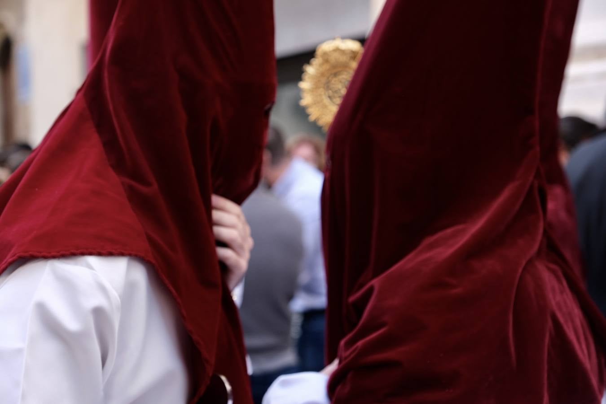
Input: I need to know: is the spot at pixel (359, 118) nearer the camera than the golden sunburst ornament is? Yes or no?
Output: Yes.
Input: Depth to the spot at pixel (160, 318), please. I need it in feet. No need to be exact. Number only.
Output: 4
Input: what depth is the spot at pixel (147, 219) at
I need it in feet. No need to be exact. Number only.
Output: 4
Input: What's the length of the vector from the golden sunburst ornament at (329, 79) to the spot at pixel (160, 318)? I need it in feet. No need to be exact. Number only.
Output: 2
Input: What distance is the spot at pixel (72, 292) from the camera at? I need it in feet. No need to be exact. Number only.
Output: 4
